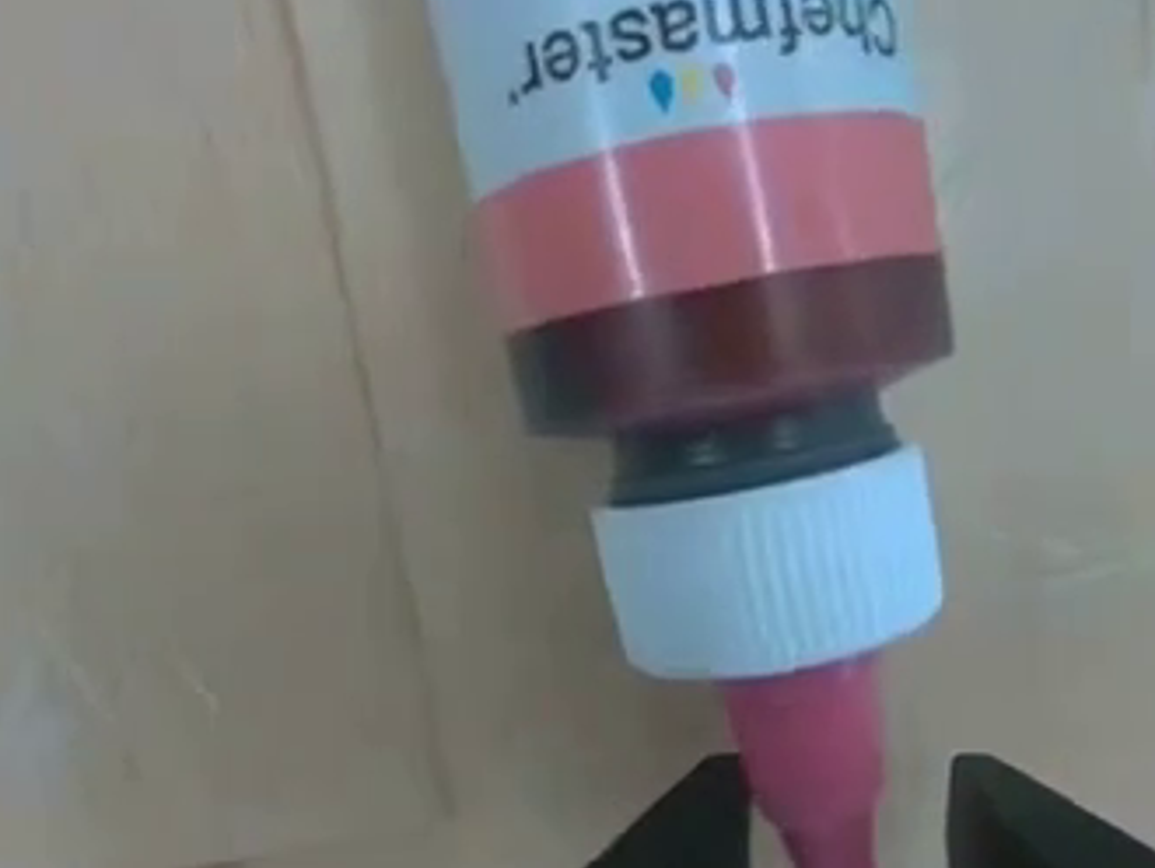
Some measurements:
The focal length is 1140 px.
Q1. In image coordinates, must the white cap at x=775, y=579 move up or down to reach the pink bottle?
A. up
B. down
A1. A. up

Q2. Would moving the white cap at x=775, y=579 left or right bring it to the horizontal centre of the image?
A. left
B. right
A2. A. left

